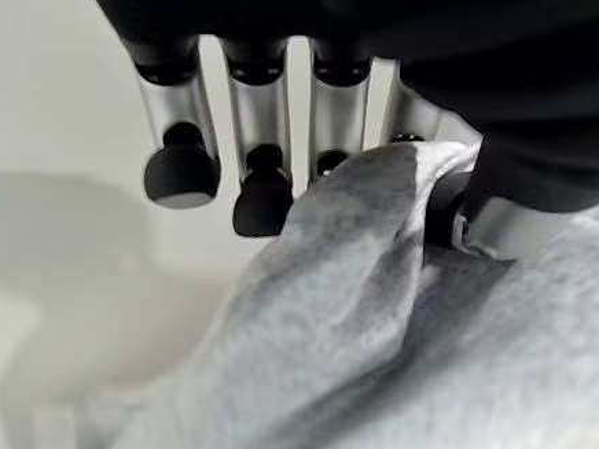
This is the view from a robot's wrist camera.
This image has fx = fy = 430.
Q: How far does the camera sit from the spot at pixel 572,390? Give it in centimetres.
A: 8.7
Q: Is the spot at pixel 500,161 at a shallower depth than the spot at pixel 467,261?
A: yep
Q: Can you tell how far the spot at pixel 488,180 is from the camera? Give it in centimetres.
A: 8.0
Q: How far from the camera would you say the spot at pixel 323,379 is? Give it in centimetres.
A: 9.5
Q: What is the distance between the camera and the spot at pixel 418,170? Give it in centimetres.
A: 10.0
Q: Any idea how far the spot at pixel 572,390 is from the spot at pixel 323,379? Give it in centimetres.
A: 5.4
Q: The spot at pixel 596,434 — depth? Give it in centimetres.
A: 8.3
